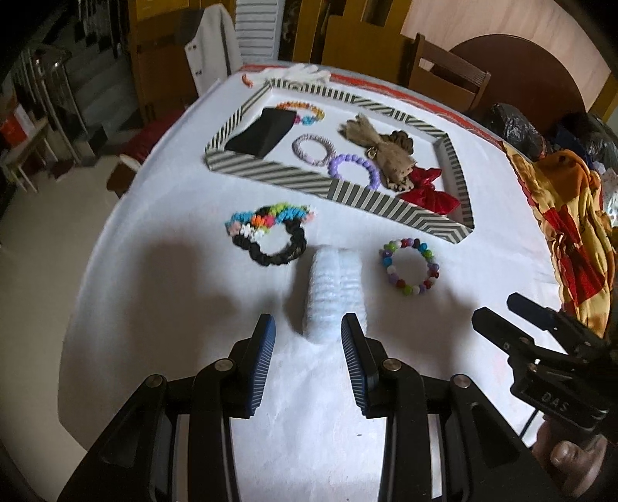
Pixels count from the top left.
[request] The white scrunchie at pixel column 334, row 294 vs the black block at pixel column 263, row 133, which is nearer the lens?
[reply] white scrunchie
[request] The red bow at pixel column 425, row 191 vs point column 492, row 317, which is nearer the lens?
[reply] point column 492, row 317
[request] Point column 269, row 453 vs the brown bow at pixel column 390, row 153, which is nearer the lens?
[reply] point column 269, row 453
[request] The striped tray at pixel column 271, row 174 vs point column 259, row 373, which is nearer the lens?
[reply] point column 259, row 373
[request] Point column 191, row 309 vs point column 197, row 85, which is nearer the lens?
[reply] point column 191, row 309
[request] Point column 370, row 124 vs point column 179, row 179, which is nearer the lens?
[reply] point column 179, row 179
